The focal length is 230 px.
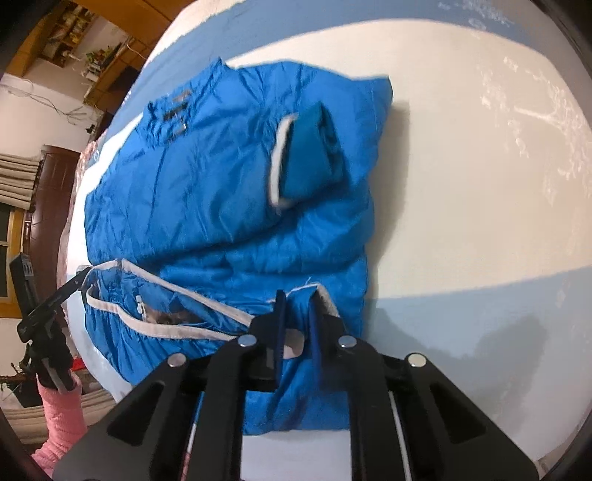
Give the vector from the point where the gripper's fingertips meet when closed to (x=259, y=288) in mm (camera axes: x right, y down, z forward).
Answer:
(-28, -5, 39)

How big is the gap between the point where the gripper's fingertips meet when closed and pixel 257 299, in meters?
0.048

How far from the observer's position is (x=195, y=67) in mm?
282

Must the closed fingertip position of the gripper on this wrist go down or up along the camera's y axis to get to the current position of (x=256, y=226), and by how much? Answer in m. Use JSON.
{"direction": "up", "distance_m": 0.050}

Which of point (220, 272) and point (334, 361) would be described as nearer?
point (334, 361)

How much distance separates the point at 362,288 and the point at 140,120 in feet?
1.432

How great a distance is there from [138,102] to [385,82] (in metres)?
0.510

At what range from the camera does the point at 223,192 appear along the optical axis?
163mm

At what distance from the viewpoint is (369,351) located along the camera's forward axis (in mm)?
71

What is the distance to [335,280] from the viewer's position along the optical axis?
15.4 centimetres

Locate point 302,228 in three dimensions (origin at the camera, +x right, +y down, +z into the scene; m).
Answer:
(0.005, -0.012, 0.154)

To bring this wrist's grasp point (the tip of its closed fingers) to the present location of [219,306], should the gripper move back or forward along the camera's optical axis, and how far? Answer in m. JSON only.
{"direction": "forward", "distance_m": 0.027}

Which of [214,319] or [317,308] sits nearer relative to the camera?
[317,308]

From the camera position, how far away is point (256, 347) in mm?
74

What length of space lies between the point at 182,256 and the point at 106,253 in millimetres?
169

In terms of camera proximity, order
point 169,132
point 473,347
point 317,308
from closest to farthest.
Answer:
point 317,308 < point 473,347 < point 169,132

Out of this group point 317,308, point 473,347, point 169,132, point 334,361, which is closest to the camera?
point 334,361

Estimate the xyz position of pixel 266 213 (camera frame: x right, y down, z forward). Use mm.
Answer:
(-19, -22, 153)

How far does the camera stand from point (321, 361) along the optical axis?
7.2 centimetres

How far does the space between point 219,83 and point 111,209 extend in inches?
9.00

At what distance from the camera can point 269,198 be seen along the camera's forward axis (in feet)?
0.485

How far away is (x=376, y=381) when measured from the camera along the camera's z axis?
0.057 meters

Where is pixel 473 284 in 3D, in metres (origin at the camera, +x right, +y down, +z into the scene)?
(0.137, 0.030, 0.136)

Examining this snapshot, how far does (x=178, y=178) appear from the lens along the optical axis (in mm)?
188

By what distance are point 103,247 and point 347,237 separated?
32.7 cm

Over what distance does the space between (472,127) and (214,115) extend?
0.270m
